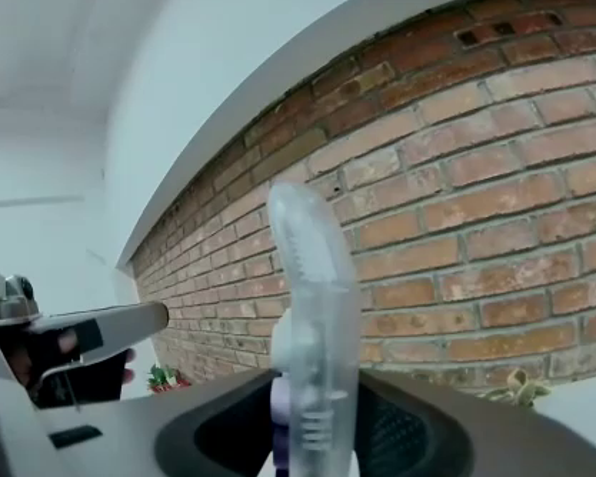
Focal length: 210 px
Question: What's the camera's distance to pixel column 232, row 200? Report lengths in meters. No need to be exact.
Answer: Somewhere near 0.63 m.

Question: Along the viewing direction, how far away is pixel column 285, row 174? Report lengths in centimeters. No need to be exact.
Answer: Maybe 50 cm.

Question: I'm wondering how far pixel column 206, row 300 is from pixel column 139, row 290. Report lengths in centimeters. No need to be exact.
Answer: approx 128 cm

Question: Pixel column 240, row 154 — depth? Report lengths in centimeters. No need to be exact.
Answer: 59 cm.

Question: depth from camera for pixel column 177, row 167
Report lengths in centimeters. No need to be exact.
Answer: Approximately 60 cm.

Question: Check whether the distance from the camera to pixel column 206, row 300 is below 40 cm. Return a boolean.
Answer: false

